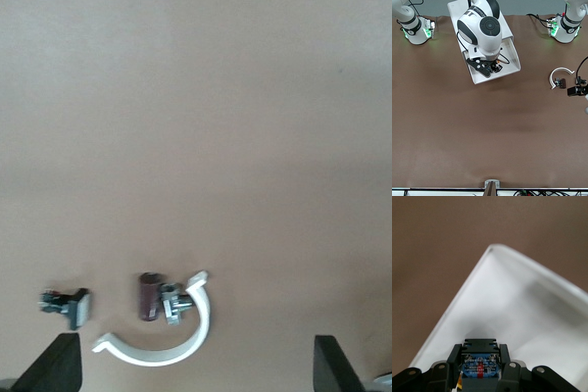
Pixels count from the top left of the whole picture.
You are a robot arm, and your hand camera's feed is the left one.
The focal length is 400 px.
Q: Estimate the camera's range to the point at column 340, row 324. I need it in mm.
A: 558mm.
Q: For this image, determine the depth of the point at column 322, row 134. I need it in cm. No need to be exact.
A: 47cm.
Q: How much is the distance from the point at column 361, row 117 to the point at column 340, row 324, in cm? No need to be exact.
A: 30cm.
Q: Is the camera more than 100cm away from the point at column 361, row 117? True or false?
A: False.
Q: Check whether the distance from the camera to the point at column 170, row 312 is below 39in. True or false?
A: True.
